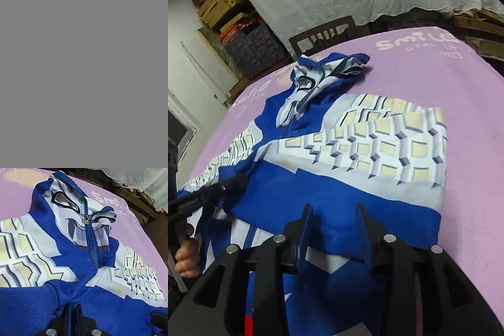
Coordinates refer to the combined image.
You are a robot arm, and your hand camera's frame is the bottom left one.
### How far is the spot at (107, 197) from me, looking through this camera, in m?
0.52 m.

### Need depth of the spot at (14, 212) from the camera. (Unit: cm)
18 cm.

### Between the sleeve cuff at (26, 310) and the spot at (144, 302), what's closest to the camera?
The sleeve cuff at (26, 310).

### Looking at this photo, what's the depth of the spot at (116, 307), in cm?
15 cm.

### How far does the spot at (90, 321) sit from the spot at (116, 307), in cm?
8 cm.

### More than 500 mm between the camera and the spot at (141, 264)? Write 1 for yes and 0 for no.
0

